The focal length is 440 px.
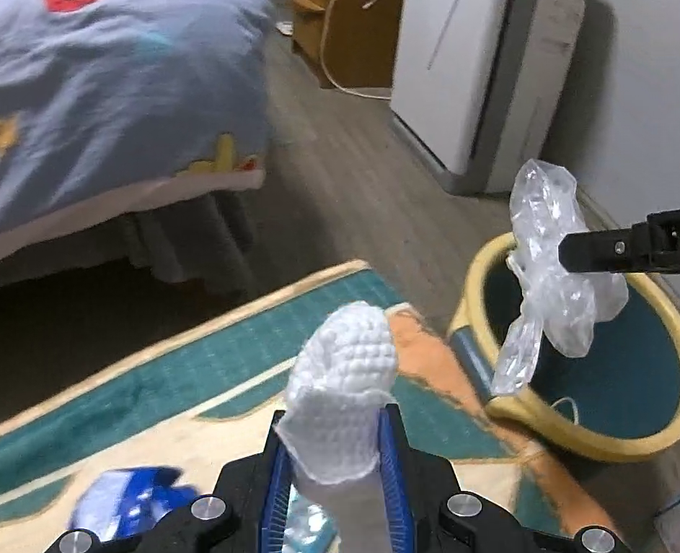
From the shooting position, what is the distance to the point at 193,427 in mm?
290

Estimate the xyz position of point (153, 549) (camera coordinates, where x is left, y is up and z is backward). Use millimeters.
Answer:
(31, -45, -59)

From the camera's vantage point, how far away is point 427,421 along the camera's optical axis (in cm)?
30.6

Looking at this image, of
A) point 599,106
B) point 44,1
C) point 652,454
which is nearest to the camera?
point 652,454

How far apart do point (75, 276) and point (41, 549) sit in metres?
0.574

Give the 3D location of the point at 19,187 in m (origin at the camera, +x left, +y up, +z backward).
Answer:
(0.316, 0.096, -0.352)

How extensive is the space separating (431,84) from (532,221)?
2.662ft

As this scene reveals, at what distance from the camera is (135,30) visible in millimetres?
326

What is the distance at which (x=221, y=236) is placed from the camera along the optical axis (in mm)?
545

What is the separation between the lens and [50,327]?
602 millimetres

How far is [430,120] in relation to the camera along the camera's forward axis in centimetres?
96.6

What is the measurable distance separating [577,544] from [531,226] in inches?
7.39

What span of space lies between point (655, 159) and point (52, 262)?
39.71 inches

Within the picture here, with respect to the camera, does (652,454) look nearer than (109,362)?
Yes

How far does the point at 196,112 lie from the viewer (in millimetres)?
362

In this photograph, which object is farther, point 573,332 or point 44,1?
point 44,1

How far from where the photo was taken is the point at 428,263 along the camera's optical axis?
781mm

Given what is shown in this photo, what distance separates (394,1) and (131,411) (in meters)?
1.294

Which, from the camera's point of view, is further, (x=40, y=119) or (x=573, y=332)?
(x=40, y=119)

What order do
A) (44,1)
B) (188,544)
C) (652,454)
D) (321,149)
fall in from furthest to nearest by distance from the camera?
(321,149), (44,1), (652,454), (188,544)

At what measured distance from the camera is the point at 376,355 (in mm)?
122

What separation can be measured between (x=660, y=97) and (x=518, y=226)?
718mm

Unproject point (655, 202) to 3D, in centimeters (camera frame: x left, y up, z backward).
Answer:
(-61.5, 15.9, -70.2)
